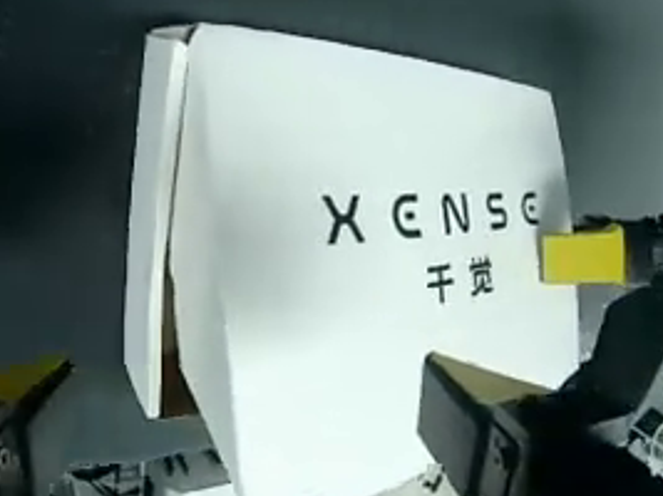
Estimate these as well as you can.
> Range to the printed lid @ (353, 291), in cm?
15.9 centimetres
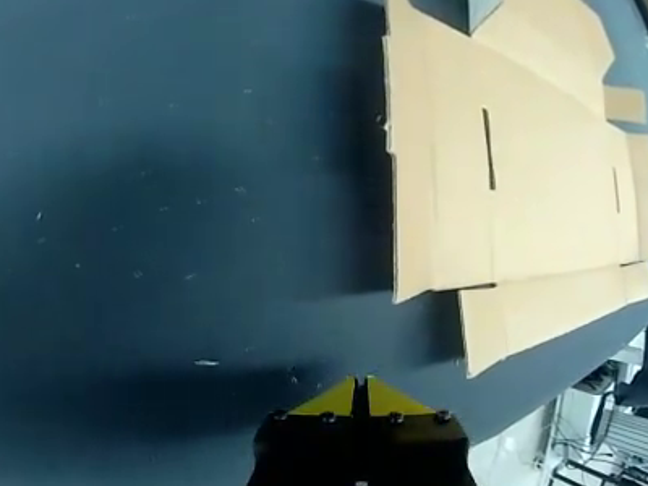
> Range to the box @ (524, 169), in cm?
16.6 centimetres
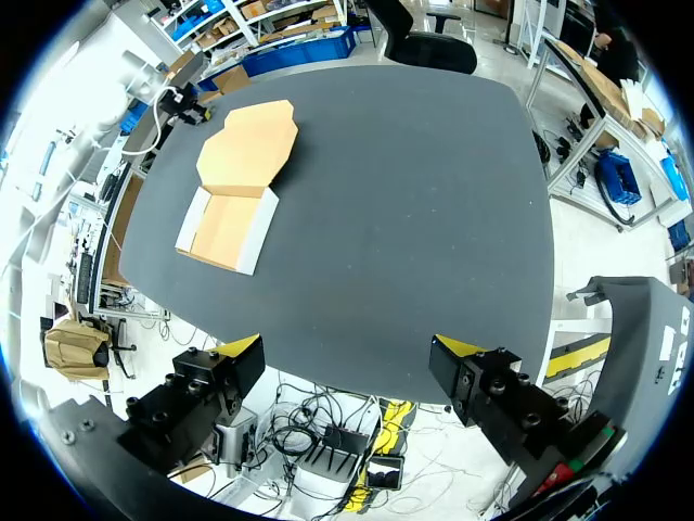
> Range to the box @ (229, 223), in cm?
39.5 centimetres
